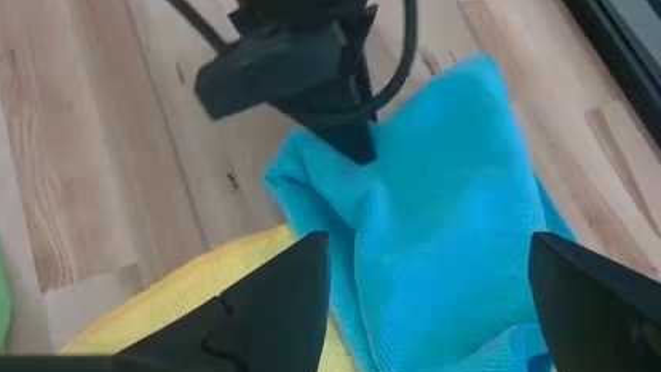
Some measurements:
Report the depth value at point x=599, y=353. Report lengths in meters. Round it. Depth: 0.08 m.
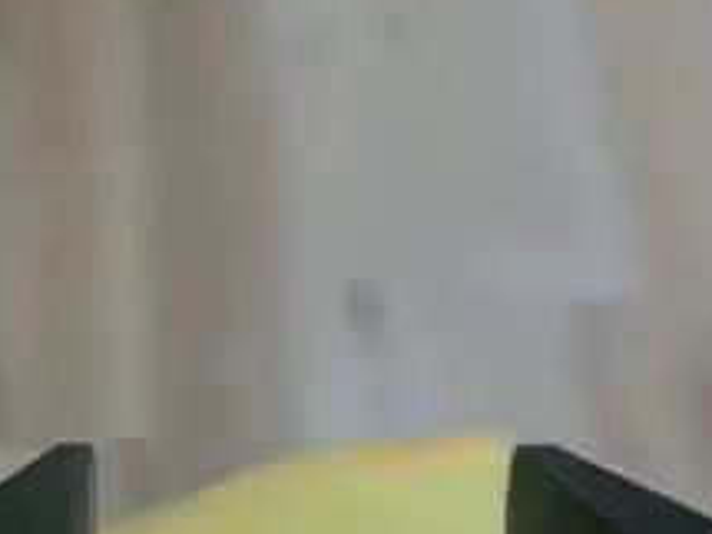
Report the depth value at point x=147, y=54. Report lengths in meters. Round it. Depth: 0.29 m.
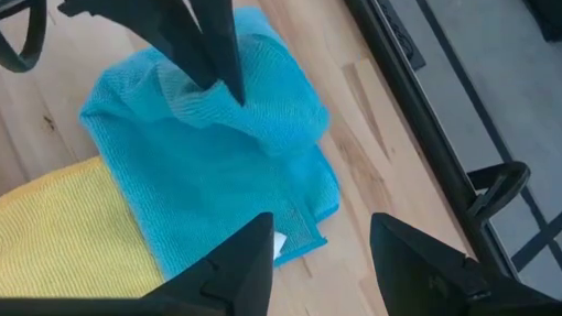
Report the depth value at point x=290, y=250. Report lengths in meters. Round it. Depth: 0.27 m.
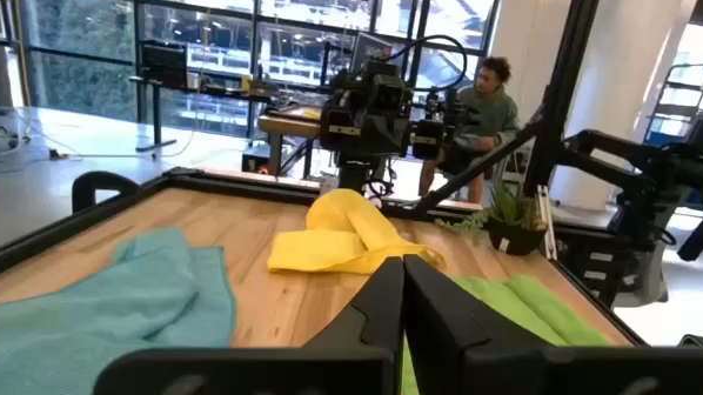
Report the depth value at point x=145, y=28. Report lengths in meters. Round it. Depth: 3.95 m.
